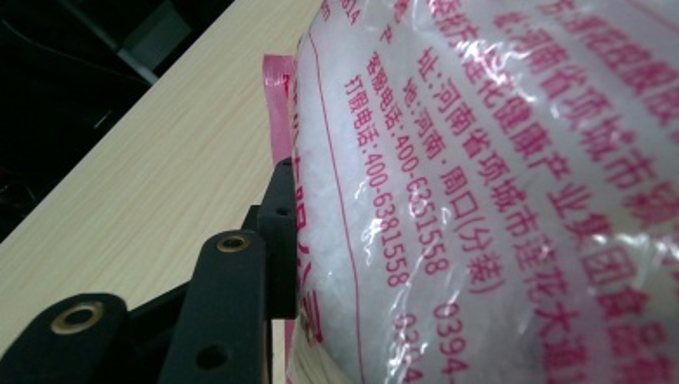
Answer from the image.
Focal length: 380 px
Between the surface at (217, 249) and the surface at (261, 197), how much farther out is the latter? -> 17.4cm
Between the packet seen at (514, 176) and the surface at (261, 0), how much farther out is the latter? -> 35.8cm
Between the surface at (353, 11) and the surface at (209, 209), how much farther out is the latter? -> 17.8cm
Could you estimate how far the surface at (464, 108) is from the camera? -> 6.7cm
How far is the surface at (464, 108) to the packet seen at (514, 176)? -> 1.6cm
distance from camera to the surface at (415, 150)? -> 7.4cm
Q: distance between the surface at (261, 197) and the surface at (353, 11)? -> 17.5cm
